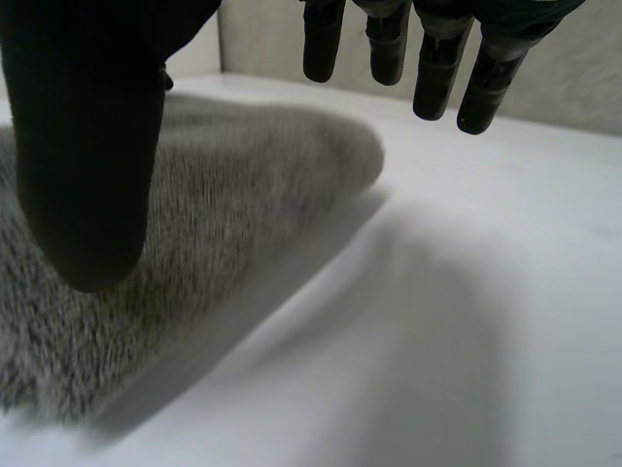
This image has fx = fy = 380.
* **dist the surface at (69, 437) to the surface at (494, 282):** 19.1 centimetres
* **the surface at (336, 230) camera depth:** 24.3 centimetres
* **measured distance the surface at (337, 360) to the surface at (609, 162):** 39.4 centimetres
